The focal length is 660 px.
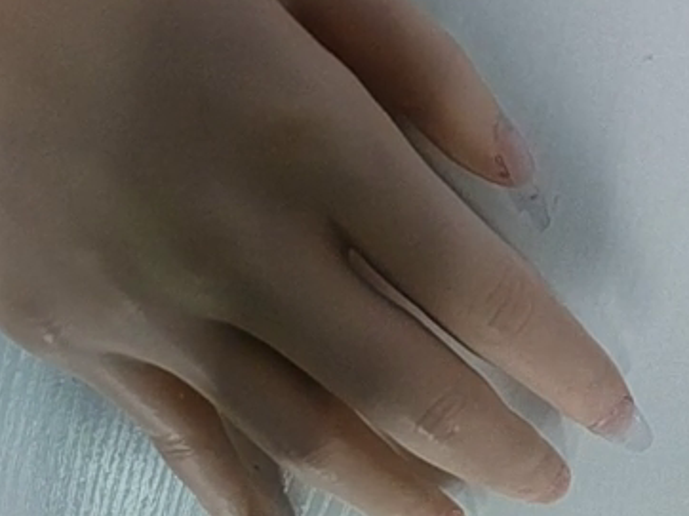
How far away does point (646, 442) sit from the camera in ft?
0.49

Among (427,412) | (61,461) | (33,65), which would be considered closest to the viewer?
(33,65)

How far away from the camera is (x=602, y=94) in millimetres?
132

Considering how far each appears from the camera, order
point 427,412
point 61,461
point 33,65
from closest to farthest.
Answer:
point 33,65
point 427,412
point 61,461

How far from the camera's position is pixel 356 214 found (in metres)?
0.10

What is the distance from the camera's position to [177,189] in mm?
88

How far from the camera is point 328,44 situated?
0.336 feet

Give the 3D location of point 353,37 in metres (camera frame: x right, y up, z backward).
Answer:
(0.002, 0.036, -0.103)

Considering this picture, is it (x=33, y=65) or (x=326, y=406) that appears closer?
(x=33, y=65)

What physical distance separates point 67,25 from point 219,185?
3.1cm

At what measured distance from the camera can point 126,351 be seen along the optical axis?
100mm

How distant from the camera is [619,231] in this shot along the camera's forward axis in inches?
5.45

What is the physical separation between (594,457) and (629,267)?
47mm

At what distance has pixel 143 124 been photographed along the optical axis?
0.09m

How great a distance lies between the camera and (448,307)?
10.4 centimetres

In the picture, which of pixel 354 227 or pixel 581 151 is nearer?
pixel 354 227

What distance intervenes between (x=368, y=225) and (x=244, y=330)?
2.5cm

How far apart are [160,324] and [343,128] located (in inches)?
1.56

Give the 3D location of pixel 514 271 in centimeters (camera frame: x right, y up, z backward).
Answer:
(2.8, -0.2, -10.5)

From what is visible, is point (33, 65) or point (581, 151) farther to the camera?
point (581, 151)

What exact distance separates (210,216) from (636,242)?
0.324 ft

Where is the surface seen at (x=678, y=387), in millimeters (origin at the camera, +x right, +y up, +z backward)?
(84, -33, -149)
